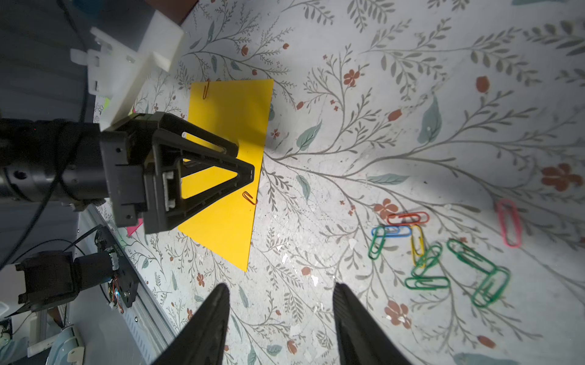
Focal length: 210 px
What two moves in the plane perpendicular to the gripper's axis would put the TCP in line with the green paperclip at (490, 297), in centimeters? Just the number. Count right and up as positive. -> 13.1, -3.3
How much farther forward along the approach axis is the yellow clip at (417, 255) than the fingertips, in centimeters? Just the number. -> 4.9
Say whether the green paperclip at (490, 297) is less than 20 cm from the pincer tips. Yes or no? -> Yes
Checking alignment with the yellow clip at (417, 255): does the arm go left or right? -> right
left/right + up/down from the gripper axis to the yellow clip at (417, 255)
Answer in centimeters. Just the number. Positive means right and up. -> 9.7, -2.6
